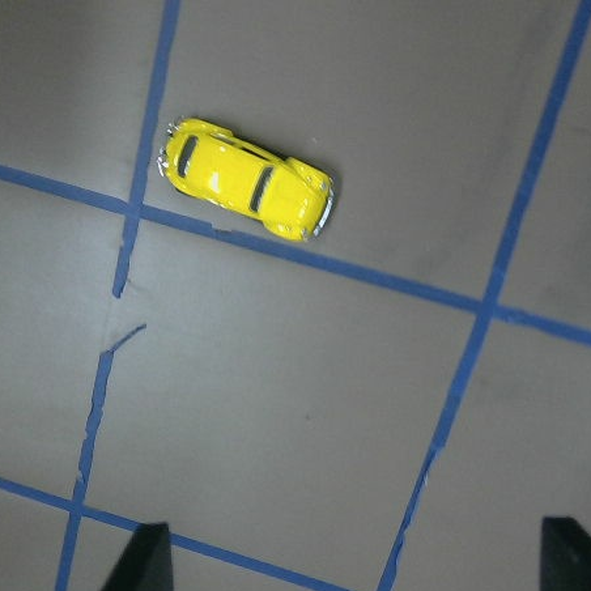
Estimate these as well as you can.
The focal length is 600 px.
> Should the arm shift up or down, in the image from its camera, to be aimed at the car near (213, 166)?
up
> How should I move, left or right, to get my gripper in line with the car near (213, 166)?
left
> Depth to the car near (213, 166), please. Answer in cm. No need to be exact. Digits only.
37
